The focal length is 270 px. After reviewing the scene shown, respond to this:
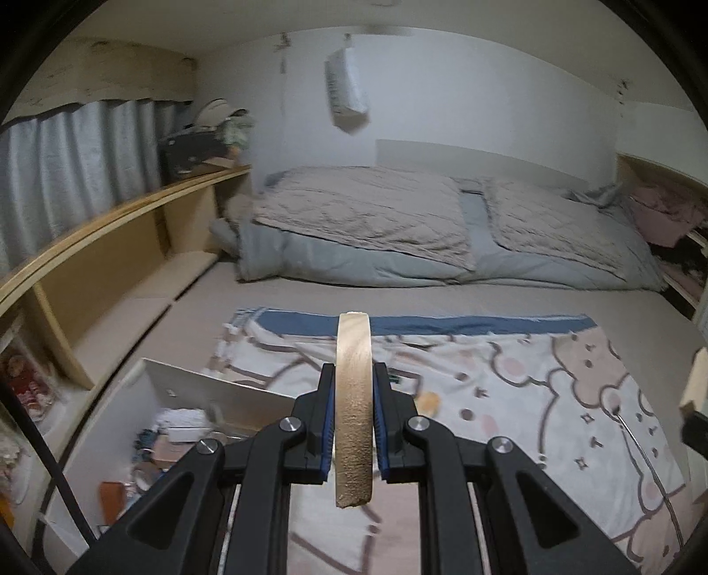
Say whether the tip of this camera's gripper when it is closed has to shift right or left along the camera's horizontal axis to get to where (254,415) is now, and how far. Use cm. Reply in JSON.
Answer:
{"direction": "left", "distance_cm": 13.2}

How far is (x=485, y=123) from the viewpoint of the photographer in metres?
0.88

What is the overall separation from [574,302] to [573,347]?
298 mm

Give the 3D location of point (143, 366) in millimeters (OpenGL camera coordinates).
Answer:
(-308, -92, -308)

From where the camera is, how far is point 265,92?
2.841ft

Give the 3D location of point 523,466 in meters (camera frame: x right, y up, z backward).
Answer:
(0.046, -0.044, -0.053)

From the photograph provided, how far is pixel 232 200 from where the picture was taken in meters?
0.86

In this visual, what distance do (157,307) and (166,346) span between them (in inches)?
6.09

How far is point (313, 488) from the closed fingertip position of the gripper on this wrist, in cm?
28.0

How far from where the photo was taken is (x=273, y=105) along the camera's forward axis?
0.90 m

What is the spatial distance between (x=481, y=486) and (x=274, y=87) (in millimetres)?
1312

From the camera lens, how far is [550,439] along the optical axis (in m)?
0.32

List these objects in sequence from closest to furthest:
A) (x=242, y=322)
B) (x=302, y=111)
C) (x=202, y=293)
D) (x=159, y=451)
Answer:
(x=159, y=451) → (x=242, y=322) → (x=202, y=293) → (x=302, y=111)

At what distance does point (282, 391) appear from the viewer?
0.45 m

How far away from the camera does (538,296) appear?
0.73 metres

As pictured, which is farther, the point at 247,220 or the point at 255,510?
the point at 247,220

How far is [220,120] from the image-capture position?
0.75m

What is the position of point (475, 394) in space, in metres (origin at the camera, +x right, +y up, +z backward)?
(0.217, -0.160, -0.428)

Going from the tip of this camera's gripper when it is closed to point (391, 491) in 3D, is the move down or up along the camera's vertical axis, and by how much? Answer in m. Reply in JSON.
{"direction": "down", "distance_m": 0.214}

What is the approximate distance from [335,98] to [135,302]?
1.00 meters

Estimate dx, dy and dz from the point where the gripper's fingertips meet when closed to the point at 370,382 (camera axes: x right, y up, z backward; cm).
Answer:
(0.8, 0.3, 2.3)

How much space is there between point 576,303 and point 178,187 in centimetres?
128.2

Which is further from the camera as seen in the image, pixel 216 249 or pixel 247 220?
pixel 216 249

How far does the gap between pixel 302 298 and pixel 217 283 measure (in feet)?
0.94

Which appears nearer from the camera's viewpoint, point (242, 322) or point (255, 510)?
point (255, 510)

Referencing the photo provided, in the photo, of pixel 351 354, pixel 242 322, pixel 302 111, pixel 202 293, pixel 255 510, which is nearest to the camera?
pixel 255 510

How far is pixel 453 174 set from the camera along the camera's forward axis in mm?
1016
